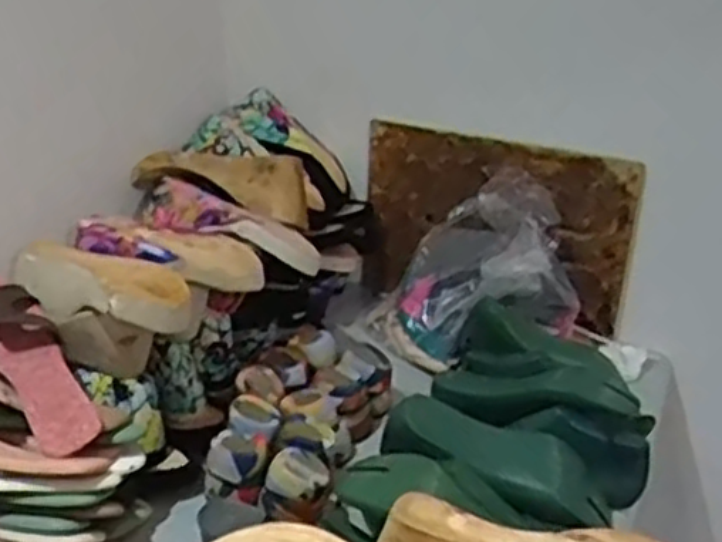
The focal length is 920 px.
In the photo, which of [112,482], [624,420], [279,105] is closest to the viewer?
[112,482]

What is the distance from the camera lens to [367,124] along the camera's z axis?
51.06 inches

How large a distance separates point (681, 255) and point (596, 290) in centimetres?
14.7

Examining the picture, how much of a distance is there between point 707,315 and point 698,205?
0.807ft

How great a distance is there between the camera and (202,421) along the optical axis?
104.2 cm

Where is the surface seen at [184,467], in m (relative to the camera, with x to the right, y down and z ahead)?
(-0.184, 0.204, 0.958)

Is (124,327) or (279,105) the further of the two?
(279,105)

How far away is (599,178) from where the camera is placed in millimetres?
1192

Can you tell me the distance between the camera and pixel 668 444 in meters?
1.402

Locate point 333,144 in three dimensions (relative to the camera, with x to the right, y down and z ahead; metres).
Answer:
(-0.040, -0.183, 1.328)

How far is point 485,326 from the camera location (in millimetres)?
1094

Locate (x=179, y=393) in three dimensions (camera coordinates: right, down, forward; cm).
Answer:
(-20.3, 13.7, 103.3)

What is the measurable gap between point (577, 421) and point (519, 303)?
240mm

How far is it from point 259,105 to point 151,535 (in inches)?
25.93

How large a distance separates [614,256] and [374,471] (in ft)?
1.730

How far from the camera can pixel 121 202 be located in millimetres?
1241

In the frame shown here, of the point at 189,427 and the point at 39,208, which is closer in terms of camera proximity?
the point at 189,427

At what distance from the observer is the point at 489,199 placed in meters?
1.195

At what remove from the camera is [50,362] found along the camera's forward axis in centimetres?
88.7

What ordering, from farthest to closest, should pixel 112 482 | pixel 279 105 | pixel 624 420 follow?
1. pixel 279 105
2. pixel 624 420
3. pixel 112 482

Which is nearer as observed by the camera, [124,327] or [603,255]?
[124,327]

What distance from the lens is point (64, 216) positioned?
122.7 cm

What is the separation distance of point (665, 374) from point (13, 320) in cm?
85.4
